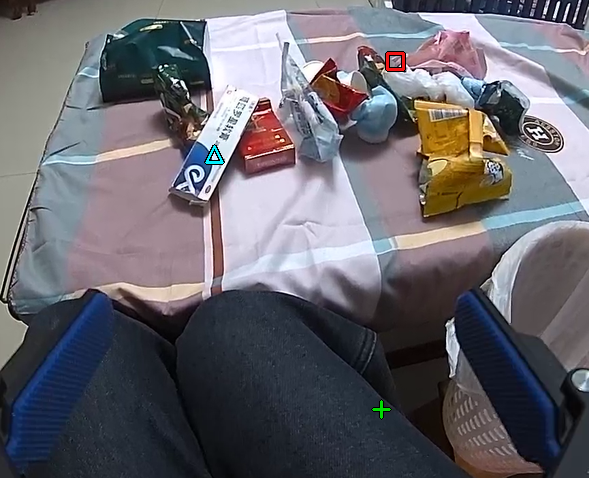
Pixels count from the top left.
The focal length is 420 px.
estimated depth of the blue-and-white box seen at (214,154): 41.5 centimeters
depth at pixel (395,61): 56.2 centimeters
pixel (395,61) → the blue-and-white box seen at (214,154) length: 32.4 centimeters
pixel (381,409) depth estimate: 25.4 centimeters
